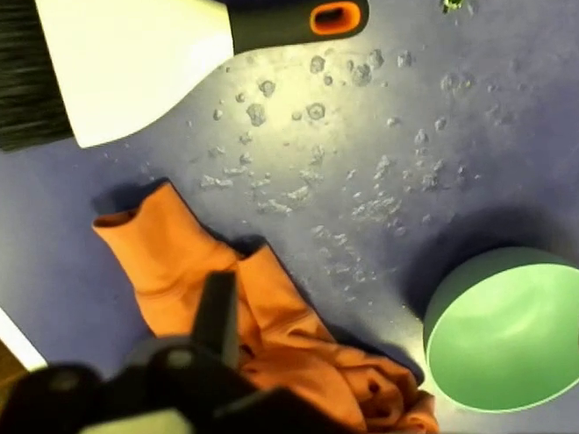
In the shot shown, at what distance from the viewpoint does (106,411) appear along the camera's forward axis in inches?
4.30

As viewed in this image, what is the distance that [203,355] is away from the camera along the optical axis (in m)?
0.117

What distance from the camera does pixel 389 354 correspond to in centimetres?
64.9

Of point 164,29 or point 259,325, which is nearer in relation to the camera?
point 164,29

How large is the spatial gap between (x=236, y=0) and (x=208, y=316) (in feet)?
1.241

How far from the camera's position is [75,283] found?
566 mm

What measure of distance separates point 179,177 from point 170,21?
0.454ft

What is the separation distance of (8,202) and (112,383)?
1.493ft

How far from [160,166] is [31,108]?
0.353ft

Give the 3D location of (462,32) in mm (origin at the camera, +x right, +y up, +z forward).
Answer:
(133, 142, 499)

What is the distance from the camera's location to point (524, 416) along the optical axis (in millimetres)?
727

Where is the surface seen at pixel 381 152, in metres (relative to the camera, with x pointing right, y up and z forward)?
(0.077, 0.054, 0.541)

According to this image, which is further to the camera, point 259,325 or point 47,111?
point 259,325

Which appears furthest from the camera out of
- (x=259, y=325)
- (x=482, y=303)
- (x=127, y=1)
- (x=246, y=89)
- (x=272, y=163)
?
(x=482, y=303)

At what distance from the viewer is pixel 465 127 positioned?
53.9 cm

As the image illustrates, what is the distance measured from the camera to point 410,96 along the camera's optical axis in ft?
1.703

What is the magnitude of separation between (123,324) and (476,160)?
1.148ft

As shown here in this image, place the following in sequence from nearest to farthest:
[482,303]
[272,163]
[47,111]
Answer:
[47,111], [272,163], [482,303]

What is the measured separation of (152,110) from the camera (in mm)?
469

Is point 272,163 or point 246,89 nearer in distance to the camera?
point 246,89

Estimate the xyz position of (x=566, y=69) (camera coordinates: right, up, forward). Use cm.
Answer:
(22.4, 11.9, 52.3)

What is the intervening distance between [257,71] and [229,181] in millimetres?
96

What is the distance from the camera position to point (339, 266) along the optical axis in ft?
1.940
